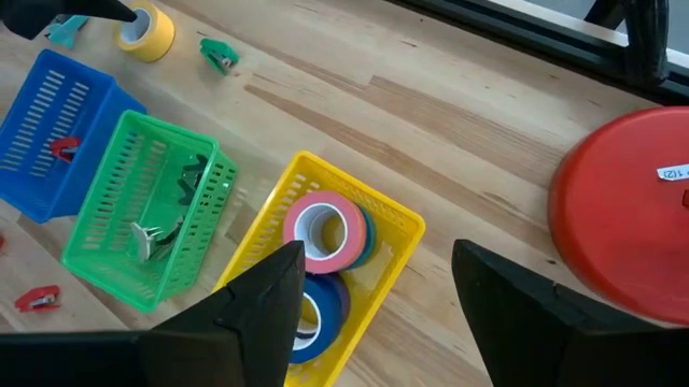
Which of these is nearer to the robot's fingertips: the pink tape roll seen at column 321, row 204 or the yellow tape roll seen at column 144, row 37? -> the pink tape roll
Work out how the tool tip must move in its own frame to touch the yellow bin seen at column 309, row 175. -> left by 4.5 cm, down by 3.1 cm, forward by 17.9 cm
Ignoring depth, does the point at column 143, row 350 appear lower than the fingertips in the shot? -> yes
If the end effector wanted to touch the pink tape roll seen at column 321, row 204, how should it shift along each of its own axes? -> left by 3.3 cm, down by 4.3 cm, forward by 14.6 cm
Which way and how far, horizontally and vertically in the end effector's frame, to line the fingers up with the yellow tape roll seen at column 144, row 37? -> left by 23.3 cm, up by 8.4 cm
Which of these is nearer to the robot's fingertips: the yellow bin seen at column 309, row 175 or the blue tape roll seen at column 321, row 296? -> the blue tape roll
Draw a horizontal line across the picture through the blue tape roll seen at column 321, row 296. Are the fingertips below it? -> no
